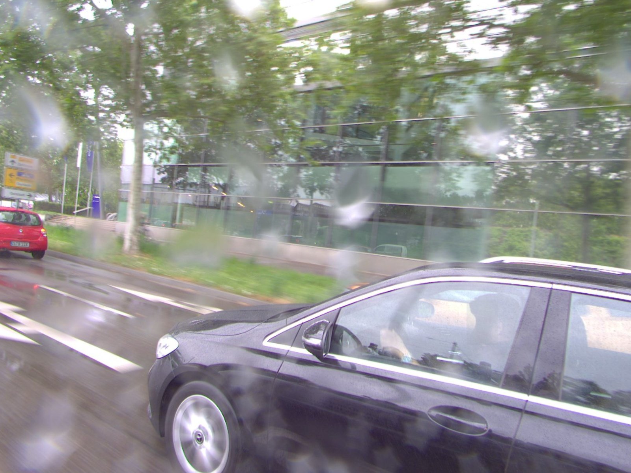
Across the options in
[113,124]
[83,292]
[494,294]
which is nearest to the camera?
[494,294]

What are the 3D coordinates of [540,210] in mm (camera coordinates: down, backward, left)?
(-1011, -15606, -9014)

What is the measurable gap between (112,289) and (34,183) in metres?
16.8

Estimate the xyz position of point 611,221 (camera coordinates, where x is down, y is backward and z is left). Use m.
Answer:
(-0.52, -14.34, -10.92)

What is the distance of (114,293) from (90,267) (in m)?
4.83

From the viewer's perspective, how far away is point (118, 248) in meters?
15.9

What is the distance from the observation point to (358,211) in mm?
30220

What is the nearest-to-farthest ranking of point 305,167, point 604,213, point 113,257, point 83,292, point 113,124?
point 83,292 → point 113,257 → point 604,213 → point 113,124 → point 305,167

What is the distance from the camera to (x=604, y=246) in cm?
1443

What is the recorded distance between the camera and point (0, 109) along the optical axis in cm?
2210

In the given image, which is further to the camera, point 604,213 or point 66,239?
point 66,239

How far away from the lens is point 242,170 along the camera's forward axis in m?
35.2

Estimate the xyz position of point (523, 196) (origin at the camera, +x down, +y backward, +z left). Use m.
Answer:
(-1.57, -15.99, -8.53)

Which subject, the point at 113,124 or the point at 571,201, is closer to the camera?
the point at 571,201

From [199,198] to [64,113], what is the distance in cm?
967

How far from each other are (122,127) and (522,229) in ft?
65.2

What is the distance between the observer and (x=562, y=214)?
15.2m

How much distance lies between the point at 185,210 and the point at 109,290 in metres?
39.0

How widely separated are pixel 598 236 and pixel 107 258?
17707 mm

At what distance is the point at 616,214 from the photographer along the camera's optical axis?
563 inches

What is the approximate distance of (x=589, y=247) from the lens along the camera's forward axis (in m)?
14.6

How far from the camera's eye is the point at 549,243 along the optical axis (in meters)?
15.4
